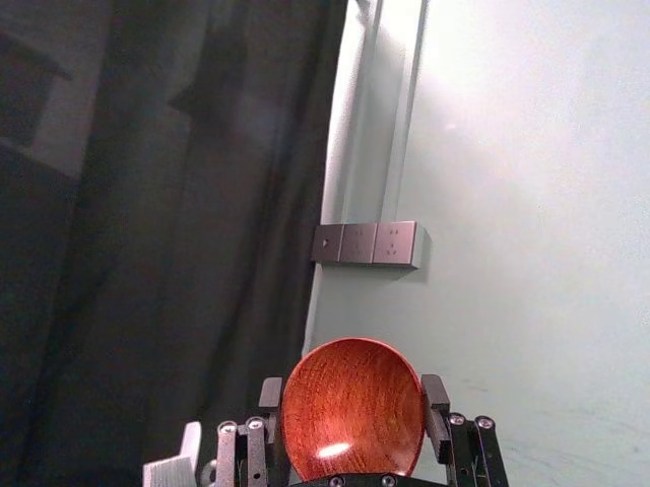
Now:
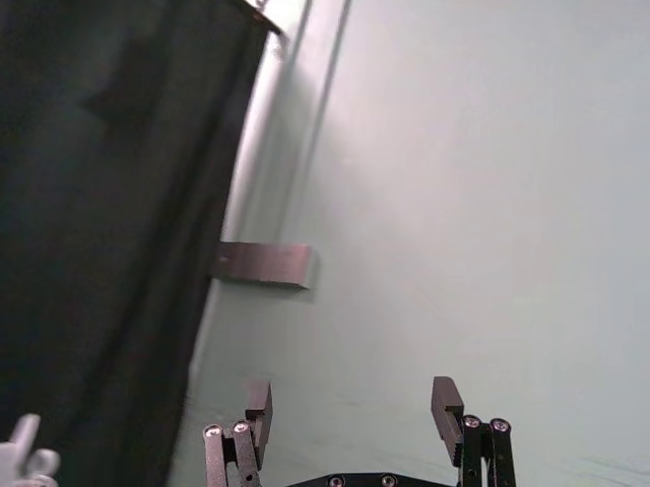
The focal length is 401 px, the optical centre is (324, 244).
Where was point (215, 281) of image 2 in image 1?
[318, 266]
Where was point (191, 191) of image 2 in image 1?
[286, 176]
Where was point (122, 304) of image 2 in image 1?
[233, 294]
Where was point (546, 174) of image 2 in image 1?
out of view
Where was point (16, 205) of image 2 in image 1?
[134, 206]
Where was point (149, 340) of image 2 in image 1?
[261, 327]
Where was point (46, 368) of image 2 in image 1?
[174, 357]
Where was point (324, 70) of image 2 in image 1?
[414, 29]
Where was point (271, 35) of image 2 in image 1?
[351, 1]
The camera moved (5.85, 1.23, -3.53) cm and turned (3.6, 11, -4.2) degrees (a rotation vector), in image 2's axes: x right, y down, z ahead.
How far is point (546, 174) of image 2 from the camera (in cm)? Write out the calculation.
In image 1: out of view, so can't triangulate
Estimated depth ~ 67.9 cm
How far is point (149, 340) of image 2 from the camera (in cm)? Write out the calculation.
In image 1: (261, 327)
Lens distortion: small
Corrected for the turn = (261, 327) rotated by (-3.6, -11, 4.2) degrees = (170, 351)
Disparity in x = 170 - 149 = 21 px
Pixels from centre = 170 - 324 = -154 px
Depth = (focal length * move right - pixels from centre * move ahead) / disparity = (401 * 5.85 - (-154) * (-3.53)) / 21 = (2345.85 - 543.62) / 21 = 1802.23 / 21 = 85.8 cm
